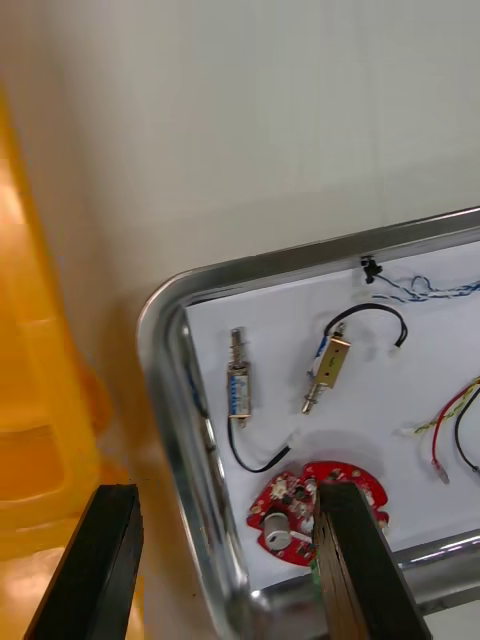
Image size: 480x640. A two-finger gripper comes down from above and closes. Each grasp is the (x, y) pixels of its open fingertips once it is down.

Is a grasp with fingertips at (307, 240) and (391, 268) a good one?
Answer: No

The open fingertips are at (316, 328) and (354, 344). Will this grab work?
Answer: Yes

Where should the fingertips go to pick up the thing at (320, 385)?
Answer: [[293, 365], [346, 378]]

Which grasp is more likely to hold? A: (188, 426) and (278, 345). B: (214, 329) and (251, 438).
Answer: B

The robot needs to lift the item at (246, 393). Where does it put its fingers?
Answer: [[206, 375], [265, 377]]

